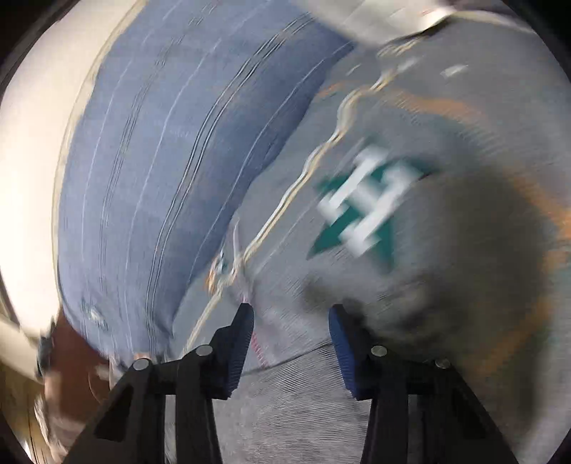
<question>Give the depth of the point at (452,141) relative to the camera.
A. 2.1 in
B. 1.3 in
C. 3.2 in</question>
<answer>C</answer>
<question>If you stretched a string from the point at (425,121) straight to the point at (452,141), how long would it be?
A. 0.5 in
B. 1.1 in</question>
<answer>B</answer>
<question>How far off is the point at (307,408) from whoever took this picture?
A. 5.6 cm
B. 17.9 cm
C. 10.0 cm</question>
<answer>C</answer>
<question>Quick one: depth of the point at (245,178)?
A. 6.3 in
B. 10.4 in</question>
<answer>B</answer>
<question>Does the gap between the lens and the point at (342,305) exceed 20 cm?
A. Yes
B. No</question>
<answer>B</answer>
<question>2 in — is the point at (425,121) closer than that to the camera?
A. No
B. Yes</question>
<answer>A</answer>
